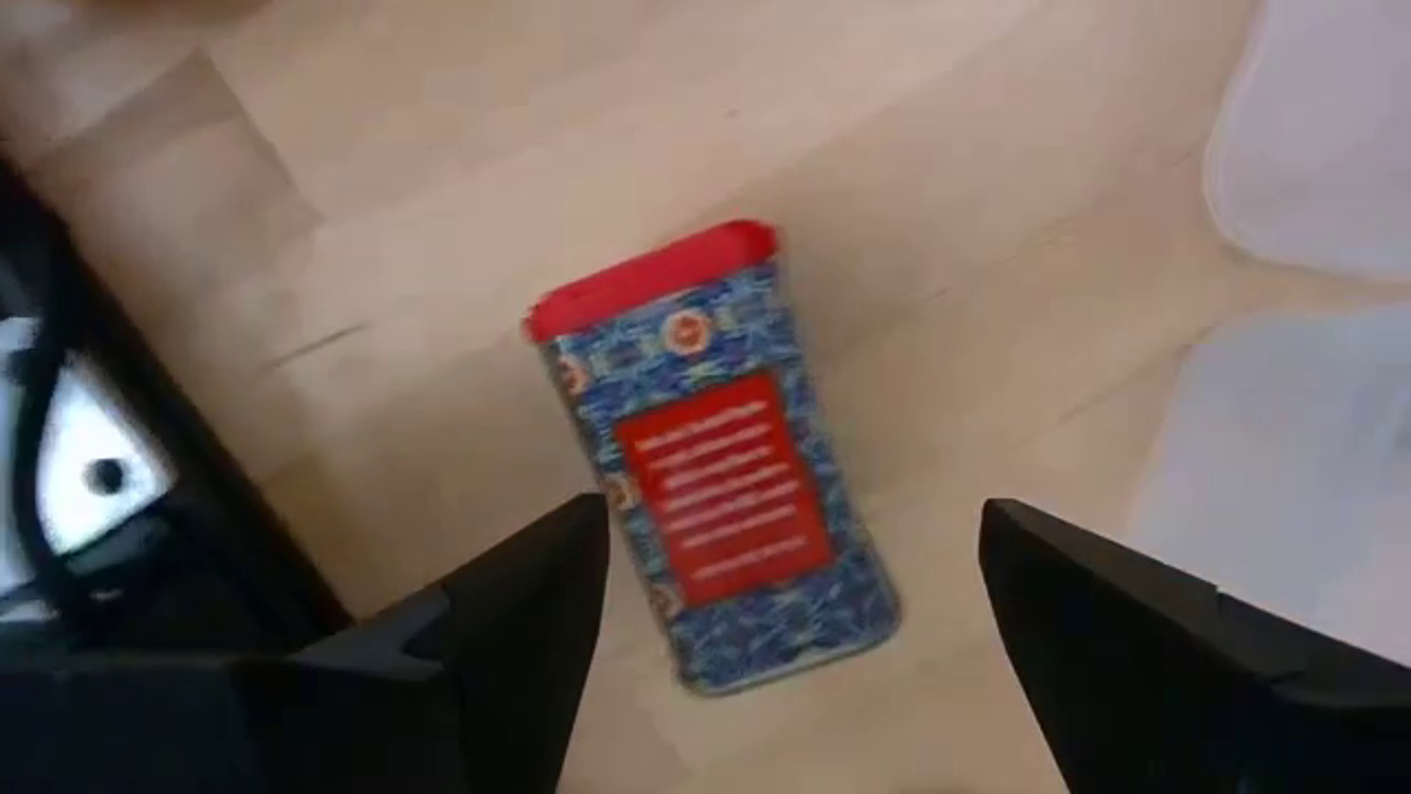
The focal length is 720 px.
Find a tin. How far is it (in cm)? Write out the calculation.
Position in the image: (717, 497)
Endpoints: (641, 254), (781, 675)
Size in the image = √((781 - 641)² + (675 - 254)²) = 444 px
Real size ≈ 9.2 cm
Distance from the camera = focal length × real size / size in the image = 720 × 9.2 / 444 = 14.9 cm
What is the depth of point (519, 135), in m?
0.17
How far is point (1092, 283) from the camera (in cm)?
17.4
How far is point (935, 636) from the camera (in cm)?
19.7
